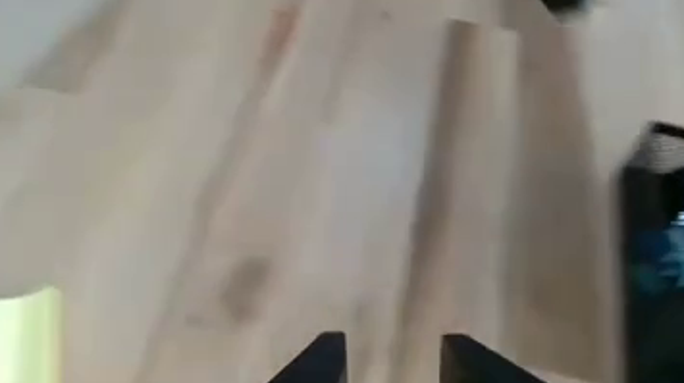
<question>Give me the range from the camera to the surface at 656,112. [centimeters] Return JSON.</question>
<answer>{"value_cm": 35.8}</answer>
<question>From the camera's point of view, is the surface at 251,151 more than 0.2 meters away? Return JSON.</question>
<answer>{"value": true}</answer>
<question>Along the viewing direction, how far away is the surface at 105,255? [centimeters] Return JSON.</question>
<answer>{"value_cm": 26.2}</answer>
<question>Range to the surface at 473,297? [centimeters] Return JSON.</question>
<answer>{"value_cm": 26.6}</answer>
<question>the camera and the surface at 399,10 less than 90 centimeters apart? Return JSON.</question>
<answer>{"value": true}</answer>
